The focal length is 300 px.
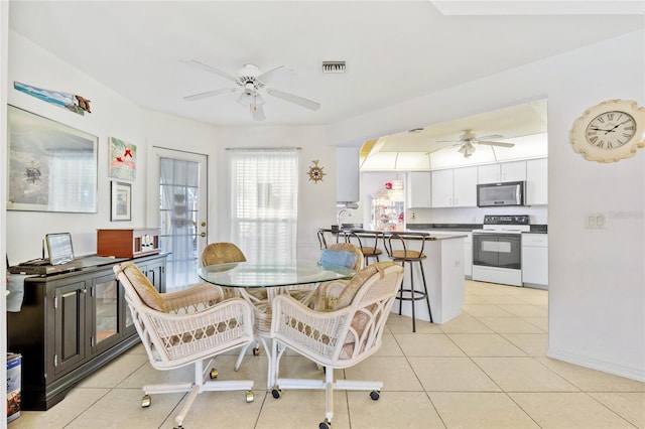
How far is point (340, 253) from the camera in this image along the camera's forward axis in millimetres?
2826

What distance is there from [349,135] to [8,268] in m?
3.59

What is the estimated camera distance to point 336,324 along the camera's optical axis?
168cm

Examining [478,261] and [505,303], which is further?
[478,261]

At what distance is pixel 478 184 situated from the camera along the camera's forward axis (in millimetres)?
5766

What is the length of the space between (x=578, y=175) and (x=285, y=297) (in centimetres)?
245

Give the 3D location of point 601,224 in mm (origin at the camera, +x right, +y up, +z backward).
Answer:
(2111, -73, -2293)

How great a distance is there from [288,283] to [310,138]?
3007mm

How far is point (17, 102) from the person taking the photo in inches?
83.7

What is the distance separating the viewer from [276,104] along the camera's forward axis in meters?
3.62

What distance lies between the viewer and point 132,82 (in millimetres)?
2975

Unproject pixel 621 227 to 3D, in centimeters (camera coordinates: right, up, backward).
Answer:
(219, -9, -222)

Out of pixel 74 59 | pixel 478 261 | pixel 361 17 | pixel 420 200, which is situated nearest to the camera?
pixel 361 17

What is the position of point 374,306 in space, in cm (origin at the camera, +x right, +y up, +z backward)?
(29, -52, -171)

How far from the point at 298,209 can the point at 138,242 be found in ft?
7.35

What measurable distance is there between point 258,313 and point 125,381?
1.10 metres

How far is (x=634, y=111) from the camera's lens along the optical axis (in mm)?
2176

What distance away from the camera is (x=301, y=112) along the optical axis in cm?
390

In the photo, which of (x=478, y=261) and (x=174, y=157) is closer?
(x=174, y=157)

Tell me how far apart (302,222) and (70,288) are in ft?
9.52

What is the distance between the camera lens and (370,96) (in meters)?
3.38

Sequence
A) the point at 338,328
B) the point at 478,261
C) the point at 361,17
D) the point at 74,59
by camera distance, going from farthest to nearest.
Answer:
the point at 478,261 > the point at 74,59 > the point at 361,17 > the point at 338,328

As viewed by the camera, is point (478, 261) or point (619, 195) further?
point (478, 261)
